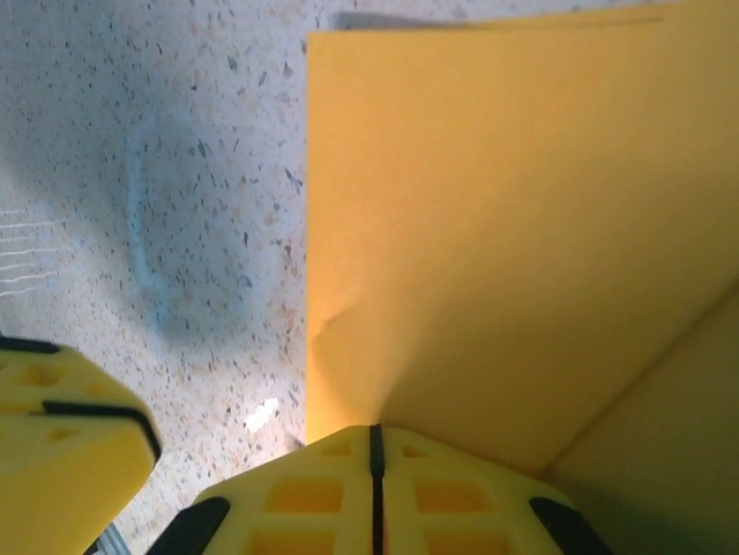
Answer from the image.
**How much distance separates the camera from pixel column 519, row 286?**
0.068 meters

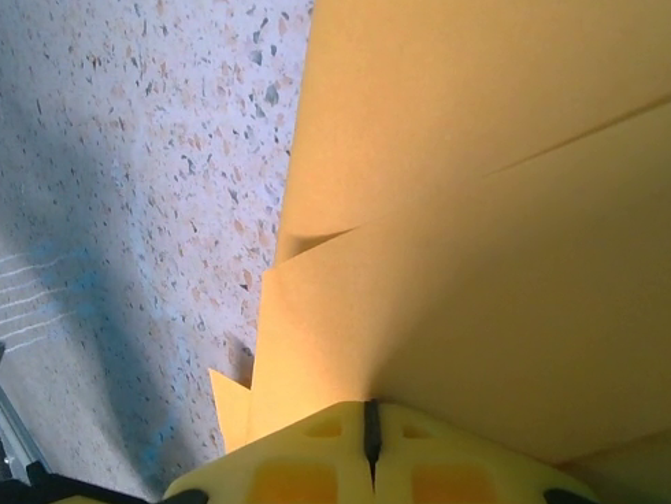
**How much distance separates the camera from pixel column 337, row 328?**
0.095 meters

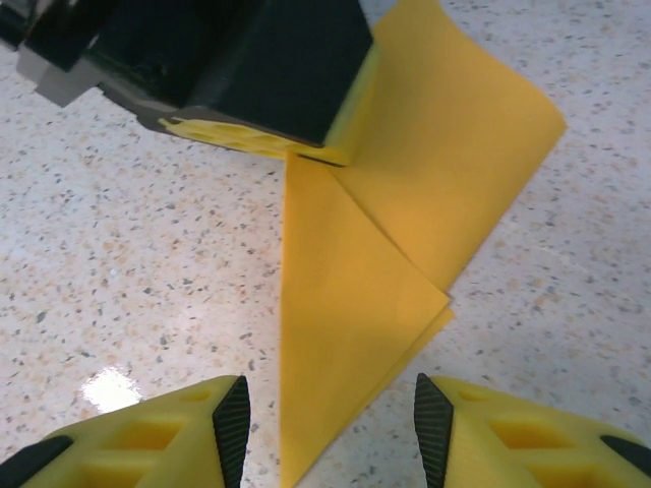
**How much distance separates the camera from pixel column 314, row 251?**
0.167 meters

